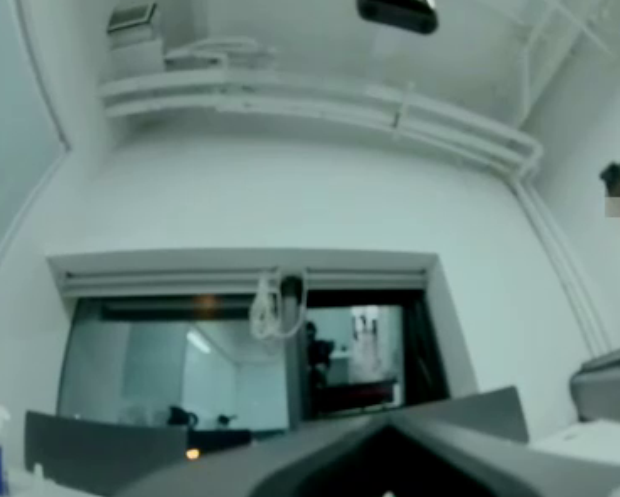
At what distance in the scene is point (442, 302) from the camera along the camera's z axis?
1.192 m

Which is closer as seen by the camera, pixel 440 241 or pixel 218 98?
pixel 440 241

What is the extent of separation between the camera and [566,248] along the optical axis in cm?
138.4

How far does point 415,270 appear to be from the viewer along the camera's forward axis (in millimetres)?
1386

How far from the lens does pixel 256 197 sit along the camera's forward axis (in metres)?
1.457

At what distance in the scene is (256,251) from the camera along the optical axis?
124.8 cm

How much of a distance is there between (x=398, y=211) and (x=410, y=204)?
0.125 meters

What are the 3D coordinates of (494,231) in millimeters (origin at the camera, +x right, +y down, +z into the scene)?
(1250, -164, 1465)

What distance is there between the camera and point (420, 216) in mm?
1459

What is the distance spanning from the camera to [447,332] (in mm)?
1116

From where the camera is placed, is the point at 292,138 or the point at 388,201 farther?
the point at 292,138

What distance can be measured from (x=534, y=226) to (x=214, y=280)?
2.339 metres

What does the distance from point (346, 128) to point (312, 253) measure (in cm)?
131.8

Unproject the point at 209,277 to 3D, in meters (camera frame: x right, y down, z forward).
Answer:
(-0.508, 0.133, 1.307)

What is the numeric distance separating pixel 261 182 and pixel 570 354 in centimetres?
213.6

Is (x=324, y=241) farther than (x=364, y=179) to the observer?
No

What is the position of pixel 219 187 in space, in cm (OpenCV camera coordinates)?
(-51.6, -34.7, 150.3)

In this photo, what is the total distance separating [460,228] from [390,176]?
60.5cm

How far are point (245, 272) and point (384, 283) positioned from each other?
741 millimetres

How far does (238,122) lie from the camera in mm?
2012

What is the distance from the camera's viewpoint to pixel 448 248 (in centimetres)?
131.0
